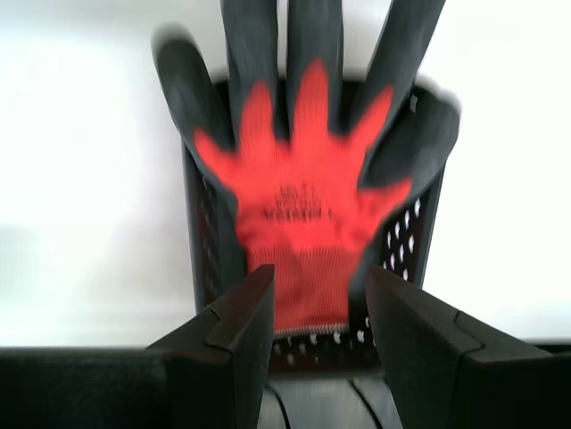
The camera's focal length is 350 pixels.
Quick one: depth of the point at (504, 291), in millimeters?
~275 millimeters.
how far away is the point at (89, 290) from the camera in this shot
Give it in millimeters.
~249 millimeters.
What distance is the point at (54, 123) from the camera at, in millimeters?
~217 millimeters.
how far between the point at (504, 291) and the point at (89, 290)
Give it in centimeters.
~31.8 centimeters.
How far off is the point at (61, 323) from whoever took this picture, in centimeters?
~25.8 centimeters.
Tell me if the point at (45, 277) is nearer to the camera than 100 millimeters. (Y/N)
N.
